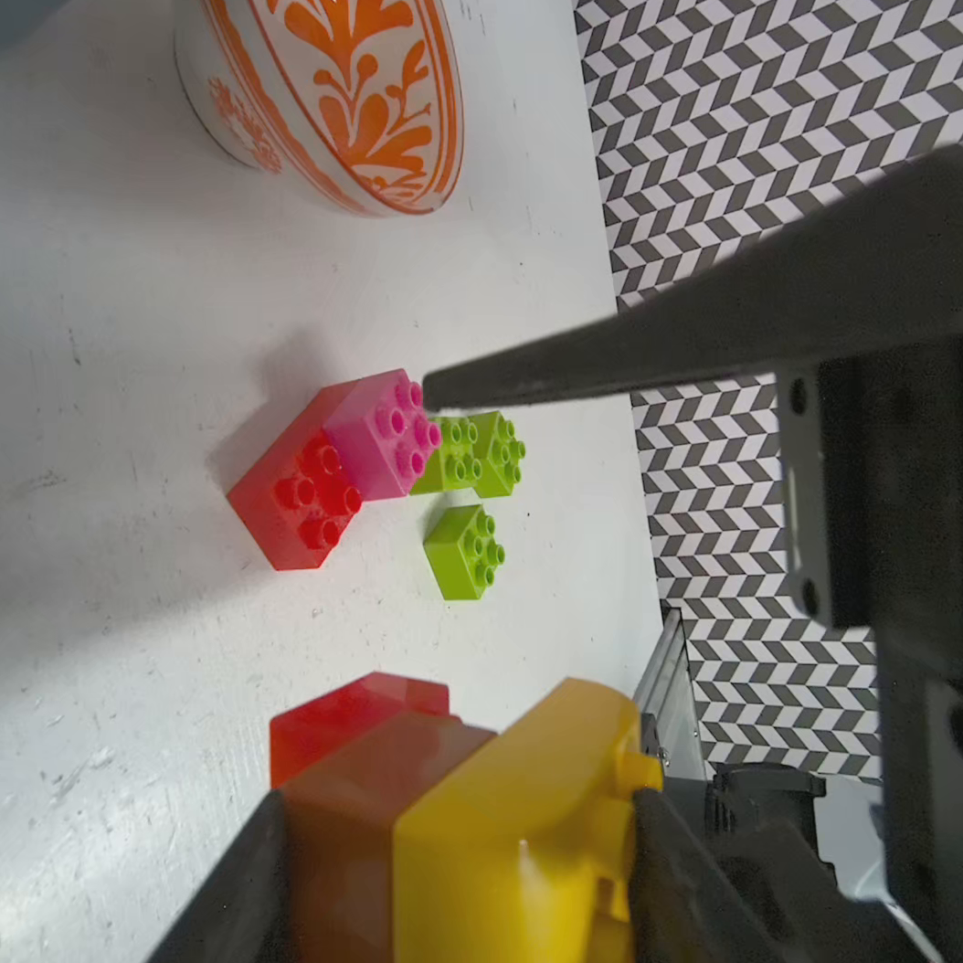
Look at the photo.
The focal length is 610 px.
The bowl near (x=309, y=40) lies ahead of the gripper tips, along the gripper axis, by 204 mm.
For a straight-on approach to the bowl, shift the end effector 46 mm to the left and 115 mm up.
